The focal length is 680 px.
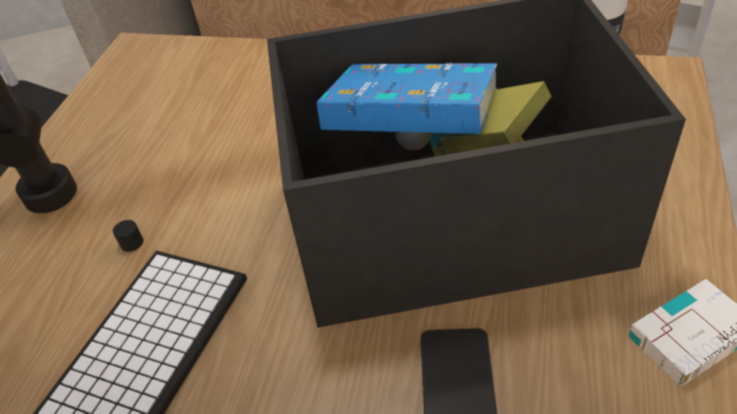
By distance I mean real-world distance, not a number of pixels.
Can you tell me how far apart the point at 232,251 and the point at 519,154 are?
15.97 inches

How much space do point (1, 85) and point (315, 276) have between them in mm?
466

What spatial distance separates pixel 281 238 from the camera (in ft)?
2.879

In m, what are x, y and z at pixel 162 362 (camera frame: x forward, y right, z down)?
(0.746, -0.225, 0.170)

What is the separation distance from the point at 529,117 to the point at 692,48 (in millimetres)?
1306

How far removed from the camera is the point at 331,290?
2.401ft

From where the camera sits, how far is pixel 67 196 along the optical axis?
95.0 cm

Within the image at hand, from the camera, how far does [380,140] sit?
92.4 cm

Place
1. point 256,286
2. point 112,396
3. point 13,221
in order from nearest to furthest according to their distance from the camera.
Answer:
point 112,396 < point 256,286 < point 13,221

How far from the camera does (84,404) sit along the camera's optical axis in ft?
2.348

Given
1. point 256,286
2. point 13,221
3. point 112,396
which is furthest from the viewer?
point 13,221

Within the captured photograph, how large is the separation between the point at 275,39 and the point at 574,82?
0.379m

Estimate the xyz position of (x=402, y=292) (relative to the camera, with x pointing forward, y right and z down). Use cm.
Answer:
(75.4, 3.8, 9.4)

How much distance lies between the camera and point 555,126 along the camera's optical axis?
95.9 centimetres

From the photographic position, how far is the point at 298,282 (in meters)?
0.826

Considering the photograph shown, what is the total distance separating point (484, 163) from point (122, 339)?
449mm

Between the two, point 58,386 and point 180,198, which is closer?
point 58,386

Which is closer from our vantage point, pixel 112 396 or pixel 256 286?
pixel 112 396

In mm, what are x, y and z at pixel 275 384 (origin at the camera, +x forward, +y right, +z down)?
(732, -100, 190)

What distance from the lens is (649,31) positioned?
1.370 m

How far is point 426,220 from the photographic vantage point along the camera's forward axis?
0.678m

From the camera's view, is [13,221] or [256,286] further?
[13,221]

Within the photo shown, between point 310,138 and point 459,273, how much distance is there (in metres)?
0.286
